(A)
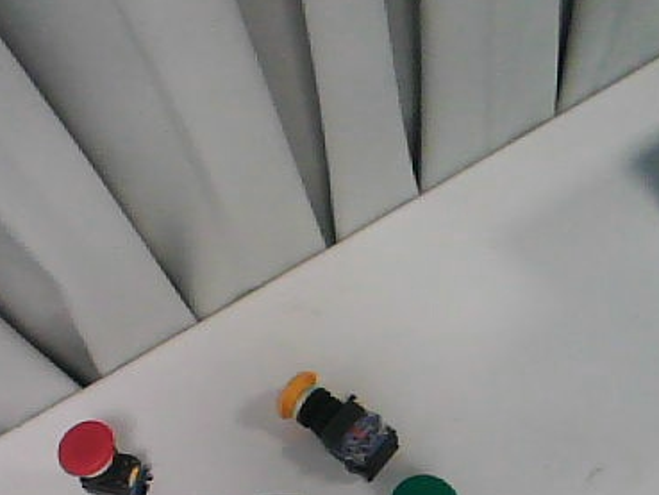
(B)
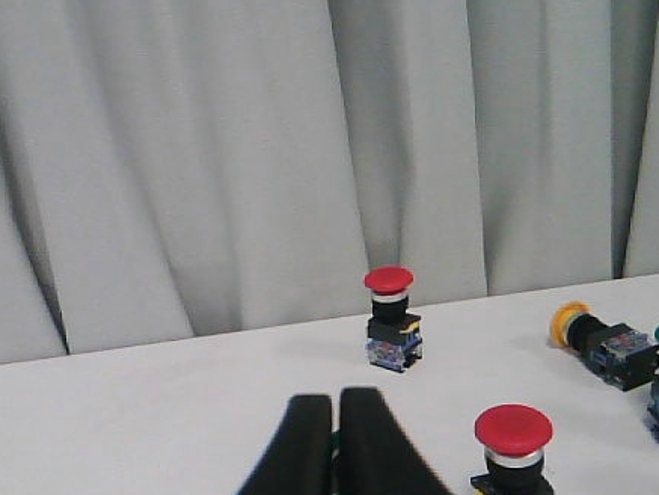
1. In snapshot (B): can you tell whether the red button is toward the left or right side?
Right.
